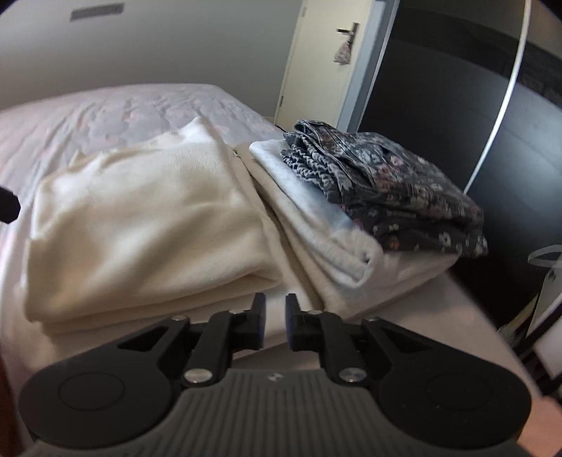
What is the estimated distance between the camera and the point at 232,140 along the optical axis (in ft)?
1.916

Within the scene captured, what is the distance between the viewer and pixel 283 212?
25.3cm

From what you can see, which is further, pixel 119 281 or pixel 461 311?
pixel 461 311

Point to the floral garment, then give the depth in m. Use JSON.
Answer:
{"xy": [386, 186], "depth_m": 0.197}

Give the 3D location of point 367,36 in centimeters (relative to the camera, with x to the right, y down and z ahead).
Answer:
(55.8, -122.1, 119.7)

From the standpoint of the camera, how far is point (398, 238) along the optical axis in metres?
0.218

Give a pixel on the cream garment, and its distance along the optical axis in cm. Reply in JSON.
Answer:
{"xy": [147, 225], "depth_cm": 18.5}

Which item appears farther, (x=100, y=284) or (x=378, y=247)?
(x=378, y=247)

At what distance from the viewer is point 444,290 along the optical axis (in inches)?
13.04

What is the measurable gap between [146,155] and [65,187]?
99 millimetres

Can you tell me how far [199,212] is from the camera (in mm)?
206

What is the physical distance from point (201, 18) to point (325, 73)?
104.5 cm

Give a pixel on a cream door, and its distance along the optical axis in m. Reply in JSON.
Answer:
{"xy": [326, 70], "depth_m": 1.598}

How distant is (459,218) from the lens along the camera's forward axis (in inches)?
9.63

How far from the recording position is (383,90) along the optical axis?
4.257ft

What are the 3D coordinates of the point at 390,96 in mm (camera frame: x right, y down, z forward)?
(660, -811, 1271)

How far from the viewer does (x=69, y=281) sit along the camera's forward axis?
0.140m

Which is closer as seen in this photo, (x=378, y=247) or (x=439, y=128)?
(x=378, y=247)

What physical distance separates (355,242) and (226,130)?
1.794ft

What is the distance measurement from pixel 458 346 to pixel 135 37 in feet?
7.478
